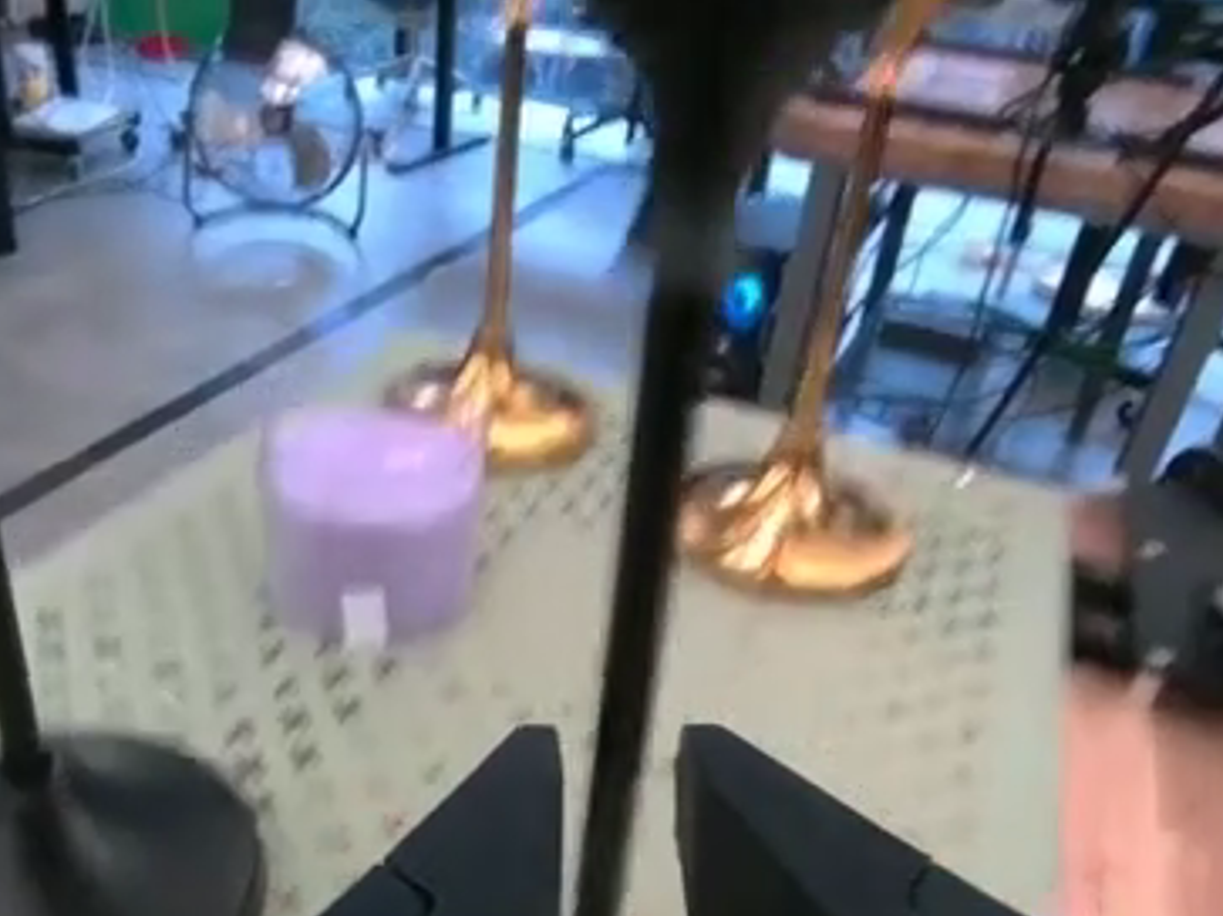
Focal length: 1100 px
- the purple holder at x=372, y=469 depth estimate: 24.3 cm
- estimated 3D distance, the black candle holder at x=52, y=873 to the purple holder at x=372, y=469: 11.1 cm
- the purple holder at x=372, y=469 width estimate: 4.7 cm
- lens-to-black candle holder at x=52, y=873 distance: 16.8 cm
